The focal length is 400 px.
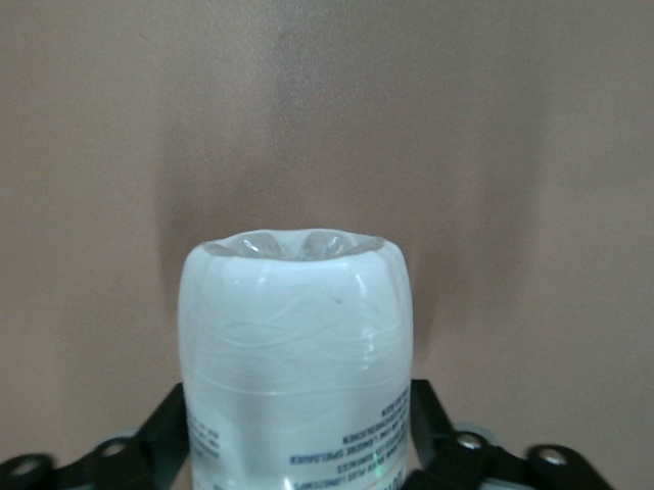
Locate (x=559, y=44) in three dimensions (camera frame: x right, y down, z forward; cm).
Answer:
(8.9, -7.8, 15.1)

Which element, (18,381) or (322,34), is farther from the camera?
(18,381)

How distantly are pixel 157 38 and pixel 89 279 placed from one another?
0.11 m

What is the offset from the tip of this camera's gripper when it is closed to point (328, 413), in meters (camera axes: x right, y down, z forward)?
(0.011, -0.009, -0.045)

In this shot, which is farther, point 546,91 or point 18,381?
point 18,381

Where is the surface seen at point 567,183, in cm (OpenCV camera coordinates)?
(9.7, -2.6, 16.0)

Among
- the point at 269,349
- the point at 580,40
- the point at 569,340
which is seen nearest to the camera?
the point at 269,349

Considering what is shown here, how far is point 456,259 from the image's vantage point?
0.17 m

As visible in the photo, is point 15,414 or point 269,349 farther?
point 15,414

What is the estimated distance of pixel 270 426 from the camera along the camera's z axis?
11.7 centimetres

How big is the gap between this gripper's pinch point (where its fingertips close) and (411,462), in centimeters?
5.8

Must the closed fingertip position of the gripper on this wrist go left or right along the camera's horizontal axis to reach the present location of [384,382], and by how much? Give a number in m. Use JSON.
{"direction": "right", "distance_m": 0.029}

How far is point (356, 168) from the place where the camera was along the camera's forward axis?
0.16m

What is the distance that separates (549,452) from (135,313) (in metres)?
0.16

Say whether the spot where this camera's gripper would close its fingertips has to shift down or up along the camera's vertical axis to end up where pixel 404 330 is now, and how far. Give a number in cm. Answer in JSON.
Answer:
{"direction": "up", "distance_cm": 3.1}

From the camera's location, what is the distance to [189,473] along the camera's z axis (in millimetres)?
180

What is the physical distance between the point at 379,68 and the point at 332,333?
10.4 centimetres

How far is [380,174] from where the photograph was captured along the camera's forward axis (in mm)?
161

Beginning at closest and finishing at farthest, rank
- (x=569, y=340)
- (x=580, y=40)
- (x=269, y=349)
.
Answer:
(x=269, y=349) < (x=580, y=40) < (x=569, y=340)

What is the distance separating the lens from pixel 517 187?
160mm

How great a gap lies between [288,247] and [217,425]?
66 mm

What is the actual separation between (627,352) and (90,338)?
24.1 cm

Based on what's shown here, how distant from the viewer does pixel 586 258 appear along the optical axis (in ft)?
0.54

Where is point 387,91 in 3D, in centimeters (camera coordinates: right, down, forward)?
(2.3, -6.2, 15.6)

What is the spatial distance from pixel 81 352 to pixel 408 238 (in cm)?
15.7

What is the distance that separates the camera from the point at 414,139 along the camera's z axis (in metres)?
0.16

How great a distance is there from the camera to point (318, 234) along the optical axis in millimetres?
156
